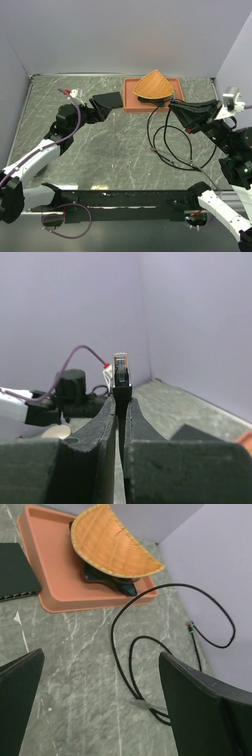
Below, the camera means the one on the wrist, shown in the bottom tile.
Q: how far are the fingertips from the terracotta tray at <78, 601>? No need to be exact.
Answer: 27cm
